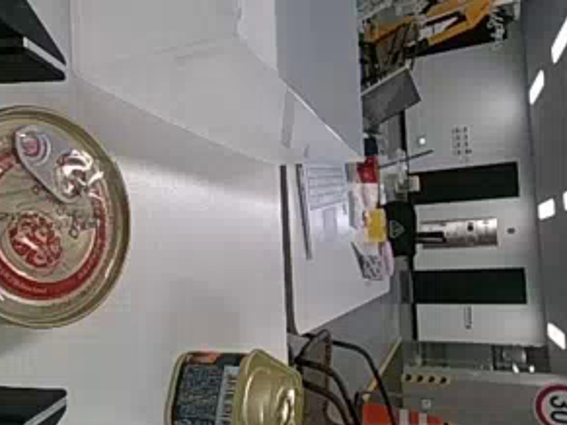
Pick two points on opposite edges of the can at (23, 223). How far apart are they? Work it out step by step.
Actual size: about 7.2 cm
Endpoints: (22, 108), (25, 326)
Size in the image = sqrt((25 - 22)^2 + (326 - 108)^2) = 218 px
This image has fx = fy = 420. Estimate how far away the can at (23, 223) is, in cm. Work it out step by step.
Distance = focal length * actual size / size in the image = 420 * 7.2 / 218 = 13.9 cm
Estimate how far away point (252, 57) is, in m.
0.178
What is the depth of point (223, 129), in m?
0.285
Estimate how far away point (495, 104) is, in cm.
680.2
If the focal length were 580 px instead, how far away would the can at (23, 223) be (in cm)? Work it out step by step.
Distance = focal length * actual size / size in the image = 580 * 7.2 / 218 = 19.2 cm
